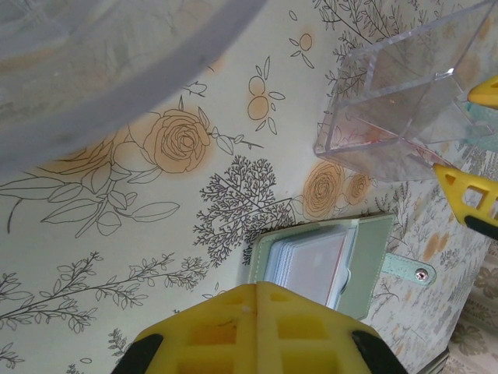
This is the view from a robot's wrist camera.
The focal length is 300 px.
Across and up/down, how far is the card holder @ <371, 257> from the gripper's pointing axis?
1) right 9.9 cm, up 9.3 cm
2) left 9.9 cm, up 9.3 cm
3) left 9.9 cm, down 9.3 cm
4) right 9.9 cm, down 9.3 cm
4
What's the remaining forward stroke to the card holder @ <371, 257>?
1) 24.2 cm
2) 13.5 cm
2
